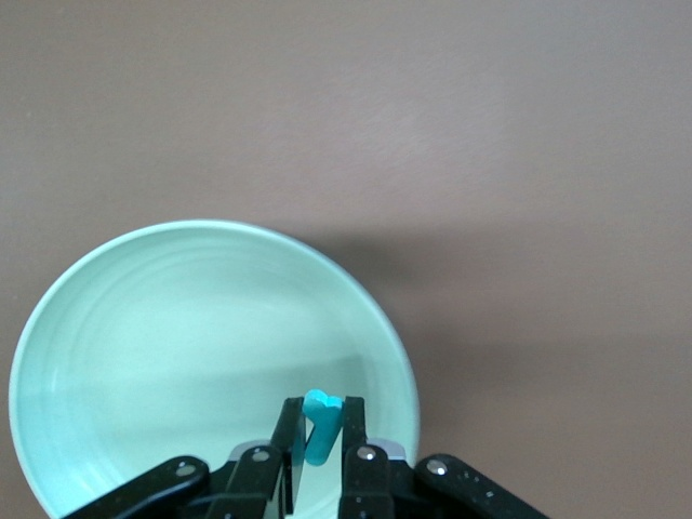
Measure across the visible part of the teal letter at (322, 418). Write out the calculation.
Real span ≈ 2.9 cm
Opposite edges: (322, 391), (322, 464)
Apparent span = 464 - 391 = 73 px
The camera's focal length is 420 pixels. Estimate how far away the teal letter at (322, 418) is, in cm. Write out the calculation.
Depth = focal length × real span / apparent span = 420 × 2.9 / 73 = 16.7 cm
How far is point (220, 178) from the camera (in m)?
0.21
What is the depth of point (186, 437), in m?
0.23
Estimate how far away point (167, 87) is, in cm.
20.6
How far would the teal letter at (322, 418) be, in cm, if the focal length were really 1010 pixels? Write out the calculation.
Depth = focal length × real span / apparent span = 1010 × 2.9 / 73 = 40.1 cm
